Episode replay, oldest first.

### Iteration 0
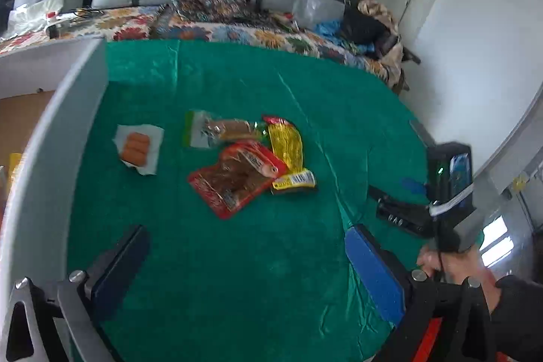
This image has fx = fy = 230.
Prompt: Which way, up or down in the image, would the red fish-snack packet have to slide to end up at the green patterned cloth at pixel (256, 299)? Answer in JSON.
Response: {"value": "down"}

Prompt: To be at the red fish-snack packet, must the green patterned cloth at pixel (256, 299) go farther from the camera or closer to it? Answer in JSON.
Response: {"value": "farther"}


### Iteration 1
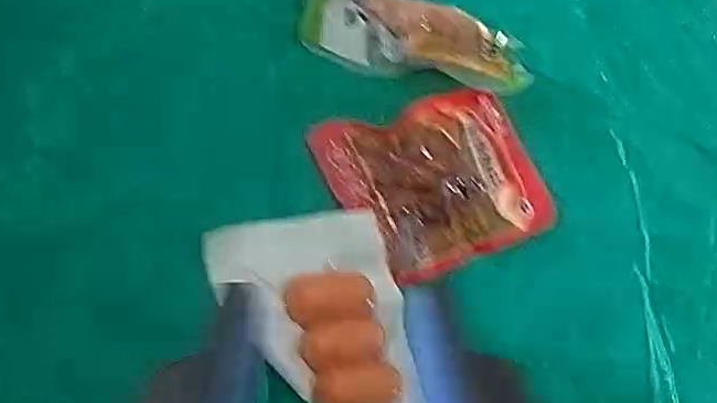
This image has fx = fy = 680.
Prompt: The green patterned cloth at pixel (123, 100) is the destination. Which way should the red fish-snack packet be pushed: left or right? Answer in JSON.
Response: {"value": "left"}

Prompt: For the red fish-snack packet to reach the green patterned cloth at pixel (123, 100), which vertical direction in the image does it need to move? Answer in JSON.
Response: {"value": "up"}

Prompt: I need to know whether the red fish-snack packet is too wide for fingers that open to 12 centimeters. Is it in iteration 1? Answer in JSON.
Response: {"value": false}

